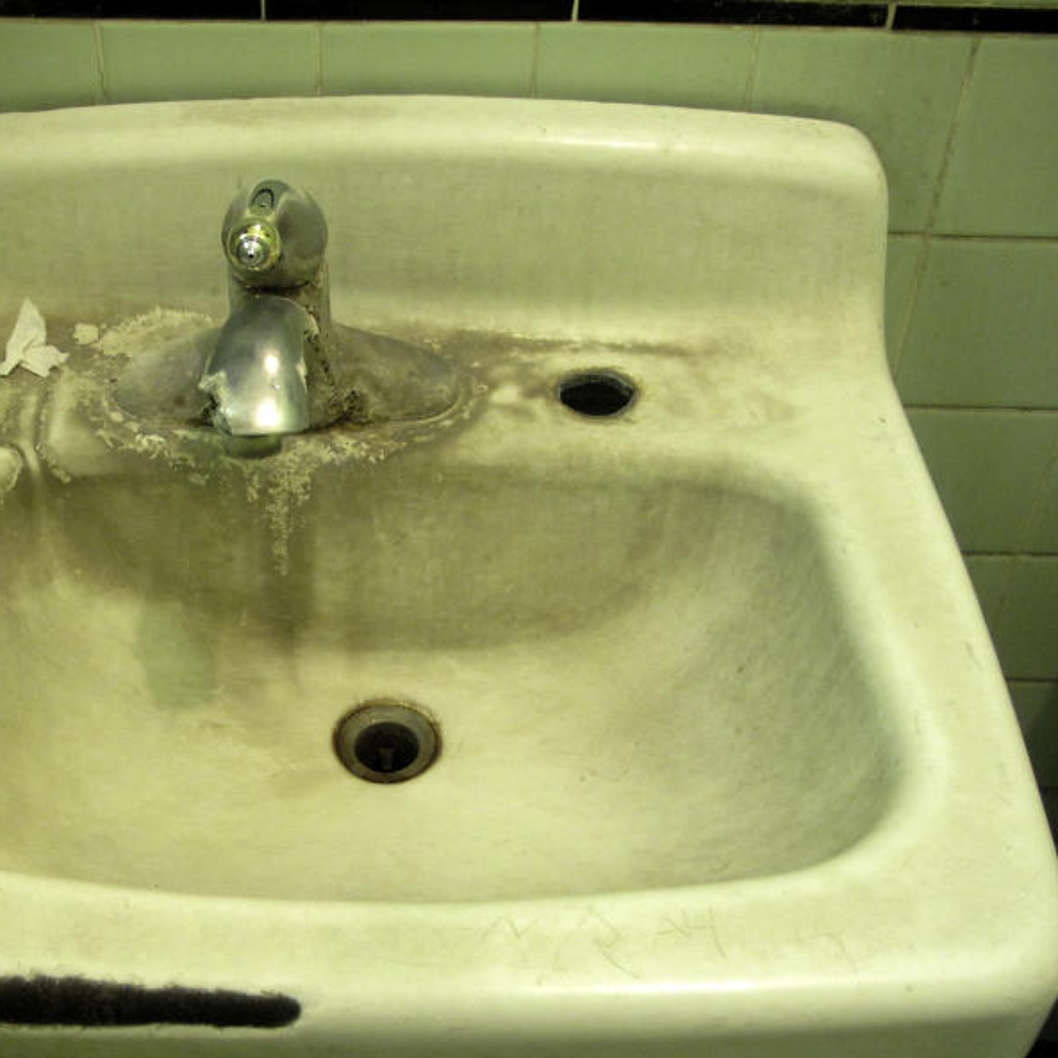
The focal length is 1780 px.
### Quick one: depth of the drain strainer seen at (386, 741)? Reply in plain English.
About 776 millimetres.

### The drain strainer seen at (386, 741) width? Reply in plain English.
Something like 45 millimetres.

